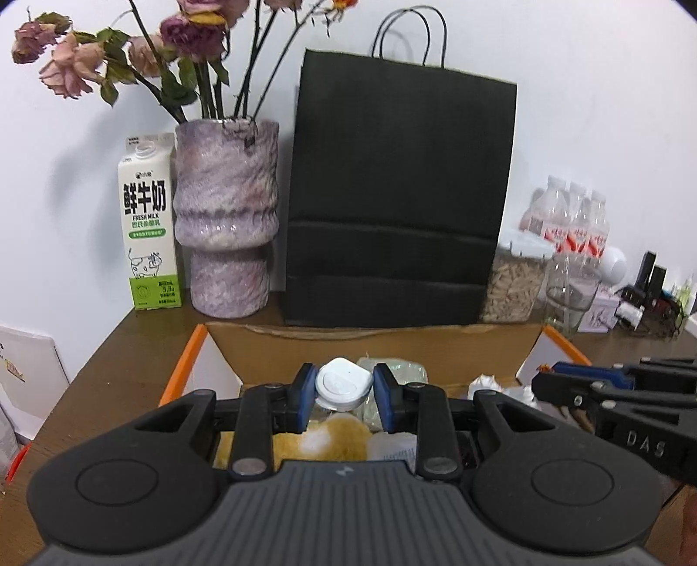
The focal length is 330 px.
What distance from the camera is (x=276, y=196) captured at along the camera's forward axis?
0.376 metres

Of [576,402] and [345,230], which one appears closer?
[576,402]

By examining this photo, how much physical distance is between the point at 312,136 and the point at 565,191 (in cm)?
44.2

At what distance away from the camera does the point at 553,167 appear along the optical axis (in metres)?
0.451

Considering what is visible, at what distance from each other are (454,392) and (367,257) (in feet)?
0.595

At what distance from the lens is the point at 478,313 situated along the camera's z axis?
43.7 centimetres

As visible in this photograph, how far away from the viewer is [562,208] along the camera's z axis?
0.443m

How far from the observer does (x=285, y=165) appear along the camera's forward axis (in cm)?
39.6

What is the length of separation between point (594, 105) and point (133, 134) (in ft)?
2.629

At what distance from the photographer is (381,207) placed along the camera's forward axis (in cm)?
35.8

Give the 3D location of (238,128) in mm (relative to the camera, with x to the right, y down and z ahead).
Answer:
(-112, -170, 296)

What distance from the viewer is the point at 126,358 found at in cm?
29.8

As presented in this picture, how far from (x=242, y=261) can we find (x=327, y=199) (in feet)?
0.418

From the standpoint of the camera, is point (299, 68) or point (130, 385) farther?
point (299, 68)

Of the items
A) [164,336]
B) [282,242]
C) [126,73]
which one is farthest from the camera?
[282,242]

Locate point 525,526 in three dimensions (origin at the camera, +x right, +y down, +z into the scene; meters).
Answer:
(0.030, 0.039, 0.037)

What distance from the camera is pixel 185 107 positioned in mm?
305

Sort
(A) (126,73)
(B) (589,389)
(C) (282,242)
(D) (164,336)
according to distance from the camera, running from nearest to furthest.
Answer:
1. (B) (589,389)
2. (A) (126,73)
3. (D) (164,336)
4. (C) (282,242)

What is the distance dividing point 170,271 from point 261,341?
215 millimetres

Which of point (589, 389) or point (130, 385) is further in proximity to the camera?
point (130, 385)

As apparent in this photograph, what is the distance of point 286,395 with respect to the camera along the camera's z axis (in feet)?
0.354

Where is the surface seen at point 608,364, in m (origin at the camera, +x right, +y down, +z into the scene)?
(0.378, 0.105, 0.346)

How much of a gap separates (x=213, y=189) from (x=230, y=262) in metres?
0.093
